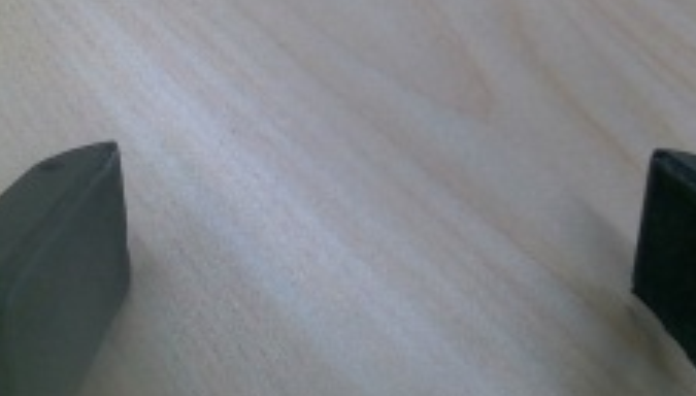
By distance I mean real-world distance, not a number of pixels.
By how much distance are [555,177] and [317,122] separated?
42mm

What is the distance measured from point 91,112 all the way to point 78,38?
1.7 cm

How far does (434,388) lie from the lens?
10.2 cm

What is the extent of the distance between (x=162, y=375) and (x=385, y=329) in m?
0.034

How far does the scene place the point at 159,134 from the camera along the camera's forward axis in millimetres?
114

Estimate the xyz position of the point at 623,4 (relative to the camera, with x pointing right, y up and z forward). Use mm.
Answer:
(55, 39, 133)

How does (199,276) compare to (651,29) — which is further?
(651,29)

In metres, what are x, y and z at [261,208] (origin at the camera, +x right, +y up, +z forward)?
(-0.014, -0.002, 0.111)

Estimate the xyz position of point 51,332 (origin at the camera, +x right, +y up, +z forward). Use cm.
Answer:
(-3.1, -1.4, 6.9)

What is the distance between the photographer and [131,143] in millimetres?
113

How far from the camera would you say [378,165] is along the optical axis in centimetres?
11.5

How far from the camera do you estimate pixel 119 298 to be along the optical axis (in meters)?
0.102

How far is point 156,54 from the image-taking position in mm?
121

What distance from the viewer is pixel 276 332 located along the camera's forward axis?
4.06 inches

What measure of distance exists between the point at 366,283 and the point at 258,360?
0.066 feet

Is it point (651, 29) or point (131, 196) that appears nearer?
point (131, 196)

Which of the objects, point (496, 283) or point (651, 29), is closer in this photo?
point (496, 283)

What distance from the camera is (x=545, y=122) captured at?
121mm

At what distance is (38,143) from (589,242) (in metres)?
0.094

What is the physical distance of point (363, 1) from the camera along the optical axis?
129 millimetres
